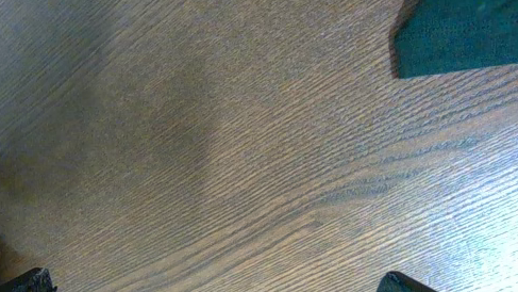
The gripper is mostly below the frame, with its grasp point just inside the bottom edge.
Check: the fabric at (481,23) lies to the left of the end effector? nope
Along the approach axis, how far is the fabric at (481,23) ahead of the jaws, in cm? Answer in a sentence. The forward offset of the fabric at (481,23) from the gripper's fingertips along the gripper's axis is 12.6 centimeters.
